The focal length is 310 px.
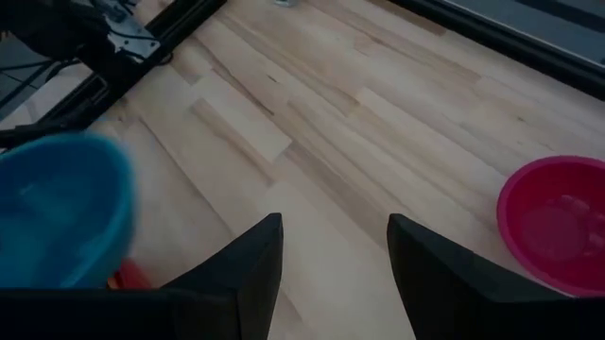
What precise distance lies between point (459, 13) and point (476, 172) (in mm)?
217

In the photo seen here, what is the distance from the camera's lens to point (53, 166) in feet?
0.865

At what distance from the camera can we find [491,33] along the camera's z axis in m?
0.372

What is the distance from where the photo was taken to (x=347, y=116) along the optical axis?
1.304 feet

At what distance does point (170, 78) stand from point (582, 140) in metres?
0.564

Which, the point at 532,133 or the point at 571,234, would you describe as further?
the point at 532,133

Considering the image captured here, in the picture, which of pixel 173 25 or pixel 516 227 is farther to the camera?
pixel 173 25

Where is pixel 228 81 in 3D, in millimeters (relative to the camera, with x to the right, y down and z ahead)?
(-119, -140, 474)

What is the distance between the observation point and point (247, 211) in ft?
1.261

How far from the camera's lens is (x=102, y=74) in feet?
1.614

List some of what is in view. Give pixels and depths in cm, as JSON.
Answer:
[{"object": "magenta pink bowl", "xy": [559, 222], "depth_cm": 28.5}]

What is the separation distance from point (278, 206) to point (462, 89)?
266 millimetres

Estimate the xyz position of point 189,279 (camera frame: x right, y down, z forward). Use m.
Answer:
(-0.023, 0.022, 0.062)

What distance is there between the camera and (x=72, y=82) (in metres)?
0.576

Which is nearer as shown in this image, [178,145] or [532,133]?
[532,133]

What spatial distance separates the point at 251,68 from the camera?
1.547 feet

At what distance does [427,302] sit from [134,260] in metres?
0.420

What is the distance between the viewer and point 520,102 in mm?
346
